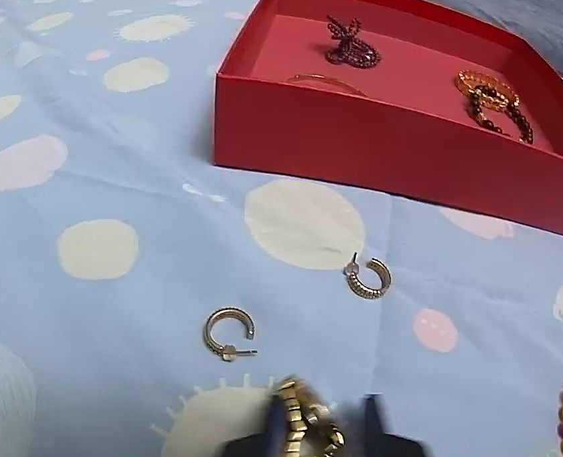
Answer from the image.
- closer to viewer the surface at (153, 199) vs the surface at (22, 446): the surface at (22, 446)
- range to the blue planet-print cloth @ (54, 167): 18.1 centimetres
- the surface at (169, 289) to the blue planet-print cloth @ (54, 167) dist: 9.8 centimetres
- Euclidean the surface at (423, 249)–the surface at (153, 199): 12.0 centimetres
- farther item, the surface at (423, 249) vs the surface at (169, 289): the surface at (423, 249)
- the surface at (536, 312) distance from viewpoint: 15.7 centimetres
